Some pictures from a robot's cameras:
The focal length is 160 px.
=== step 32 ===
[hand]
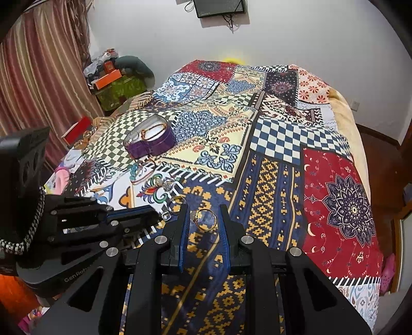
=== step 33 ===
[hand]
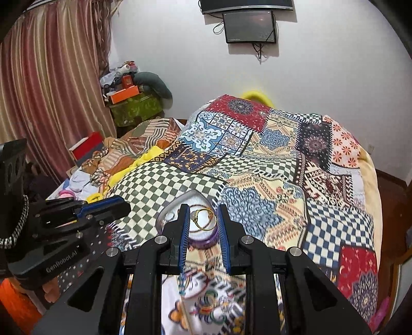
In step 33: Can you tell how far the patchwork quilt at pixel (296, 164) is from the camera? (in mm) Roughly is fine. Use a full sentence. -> As far as I can tell, the patchwork quilt at pixel (296, 164) is 347 millimeters from the camera.
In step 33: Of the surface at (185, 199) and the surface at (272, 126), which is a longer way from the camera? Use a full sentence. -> Between the surface at (185, 199) and the surface at (272, 126), the greater distance from the camera belongs to the surface at (272, 126).
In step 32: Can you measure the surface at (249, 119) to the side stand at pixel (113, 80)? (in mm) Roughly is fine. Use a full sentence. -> Taking depth into account, the surface at (249, 119) and the side stand at pixel (113, 80) are 1580 millimeters apart.
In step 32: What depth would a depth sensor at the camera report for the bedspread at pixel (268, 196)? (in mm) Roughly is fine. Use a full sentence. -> Seen from the camera, the bedspread at pixel (268, 196) lies at a depth of 181 millimeters.
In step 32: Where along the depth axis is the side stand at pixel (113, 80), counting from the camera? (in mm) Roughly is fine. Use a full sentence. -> The camera's distance to the side stand at pixel (113, 80) comes out to 1224 millimeters.
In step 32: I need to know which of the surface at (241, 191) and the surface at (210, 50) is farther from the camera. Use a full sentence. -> Between the surface at (210, 50) and the surface at (241, 191), the one that lies farther from the camera is the surface at (210, 50).
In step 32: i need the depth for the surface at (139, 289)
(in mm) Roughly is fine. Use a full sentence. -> Looking through the camera, the surface at (139, 289) is about 46 millimeters away.
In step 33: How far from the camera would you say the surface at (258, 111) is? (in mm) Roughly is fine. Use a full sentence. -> The z-distance from the camera to the surface at (258, 111) is 613 millimeters.
